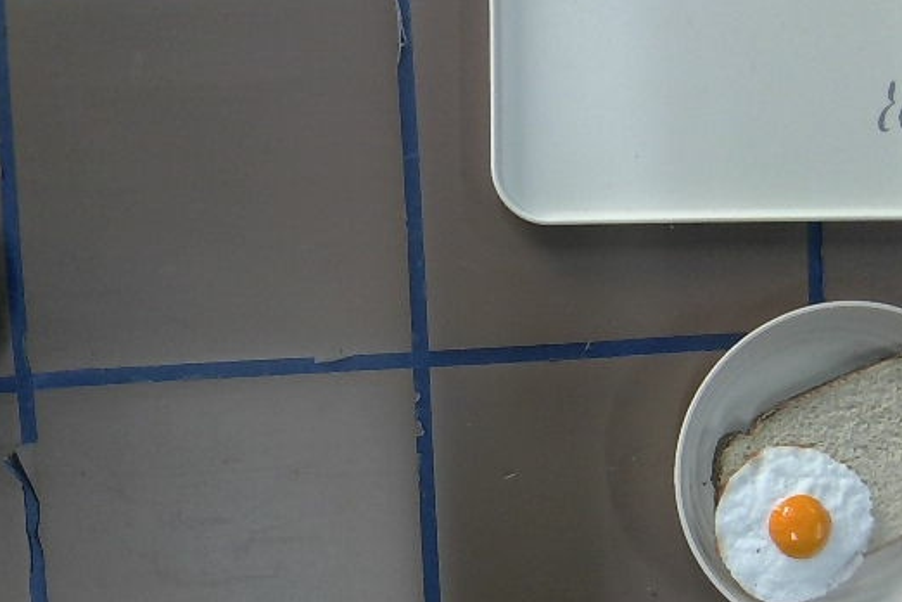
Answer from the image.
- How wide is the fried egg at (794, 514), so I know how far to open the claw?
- Width-wise, the fried egg at (794, 514) comes in at 9.0 cm.
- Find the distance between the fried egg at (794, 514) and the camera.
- The fried egg at (794, 514) has a depth from the camera of 45.7 cm.
